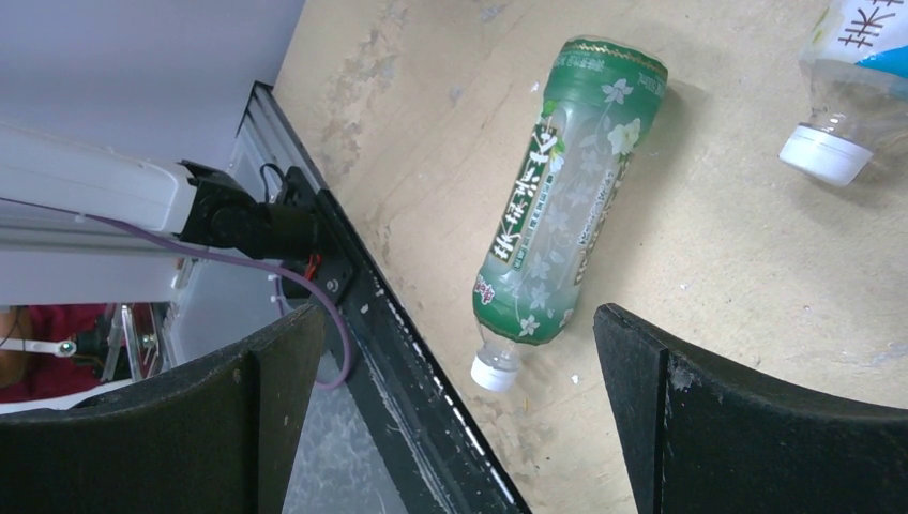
- To place a caption next to the white cap at (818,152) inside the gap between the white cap at (818,152) and the gripper, should it sit to the left or right of the white cap at (818,152)?
- Left.
- Which side of the frame, right or left, would you cut away to lose the white cap at (818,152) while keeping the green floral bottle at (606,79)?
- Right.
- Relative to the green floral bottle at (606,79), which way, right or left in the camera view, is the gripper's sideways misalignment?
- Left.
